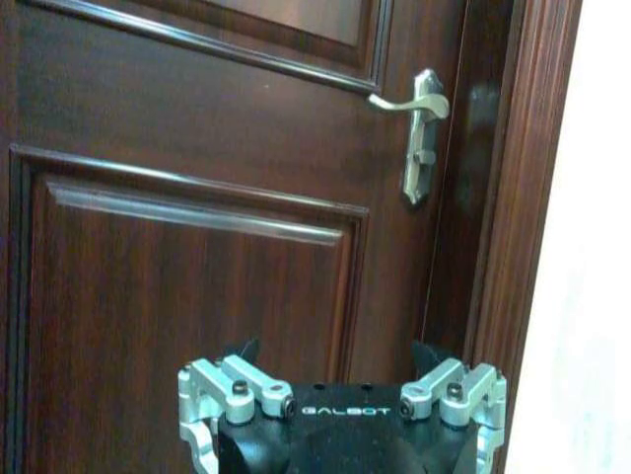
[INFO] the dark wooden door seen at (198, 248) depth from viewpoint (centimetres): 43
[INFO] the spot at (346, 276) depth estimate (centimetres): 48
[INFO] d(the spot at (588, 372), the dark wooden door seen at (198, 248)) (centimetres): 58
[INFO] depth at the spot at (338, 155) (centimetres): 45
